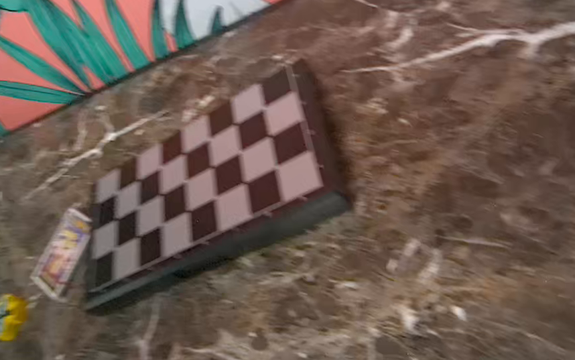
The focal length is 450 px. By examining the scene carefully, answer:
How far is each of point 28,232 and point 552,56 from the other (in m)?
0.607

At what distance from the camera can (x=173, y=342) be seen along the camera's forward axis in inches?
15.64

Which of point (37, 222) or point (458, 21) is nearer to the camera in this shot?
point (458, 21)

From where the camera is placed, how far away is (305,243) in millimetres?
376

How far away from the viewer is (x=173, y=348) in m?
0.395

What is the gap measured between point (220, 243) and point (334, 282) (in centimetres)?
9.8

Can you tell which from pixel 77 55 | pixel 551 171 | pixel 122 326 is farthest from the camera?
pixel 77 55

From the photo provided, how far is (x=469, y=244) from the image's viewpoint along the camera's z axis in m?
0.322

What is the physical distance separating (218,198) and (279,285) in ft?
0.288

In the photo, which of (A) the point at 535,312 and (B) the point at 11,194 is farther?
(B) the point at 11,194

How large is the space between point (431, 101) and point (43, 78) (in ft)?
1.882

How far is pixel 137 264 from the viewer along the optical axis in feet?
1.362

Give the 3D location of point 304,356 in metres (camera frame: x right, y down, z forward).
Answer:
(0.009, 0.119, 0.341)

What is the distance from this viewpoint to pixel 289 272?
0.373 m

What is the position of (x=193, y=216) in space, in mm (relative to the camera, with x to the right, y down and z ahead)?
(-89, 31, 405)

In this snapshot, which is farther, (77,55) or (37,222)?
(77,55)

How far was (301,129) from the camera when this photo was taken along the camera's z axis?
386 mm

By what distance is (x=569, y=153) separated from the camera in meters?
0.316

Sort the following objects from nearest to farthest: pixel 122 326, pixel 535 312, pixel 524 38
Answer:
pixel 535 312 < pixel 524 38 < pixel 122 326

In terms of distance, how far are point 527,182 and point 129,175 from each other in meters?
0.360

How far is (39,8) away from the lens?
0.541 meters

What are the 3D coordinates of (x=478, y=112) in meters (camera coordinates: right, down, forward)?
(0.136, -0.047, 0.355)

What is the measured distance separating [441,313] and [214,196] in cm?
19.8
